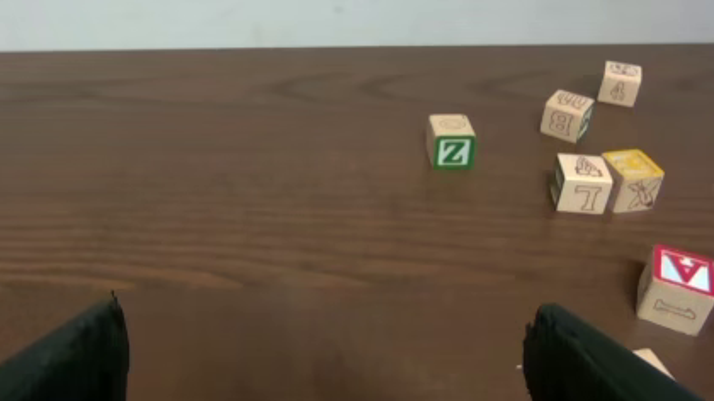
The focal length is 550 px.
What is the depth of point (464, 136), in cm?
40.0
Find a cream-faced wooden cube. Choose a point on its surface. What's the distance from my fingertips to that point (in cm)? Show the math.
Where the fingertips would meet: pixel (323, 331), depth ≈ 9.5 cm
Cream-faced wooden cube: pixel (677, 282), depth ≈ 27.9 cm
Ahead = object depth - fingertip depth = 27.9 - 9.5 = 18.4 cm
Right of the fingertips ≈ 17.9 cm
Down from the fingertips ≈ 4.1 cm
Straight-line distance = sqrt(ahead^2 + right^2 + down^2) = sqrt(18.4^2 + 17.9^2 + 4.1^2) = 26.0 cm
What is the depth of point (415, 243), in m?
0.347
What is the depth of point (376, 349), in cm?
28.3
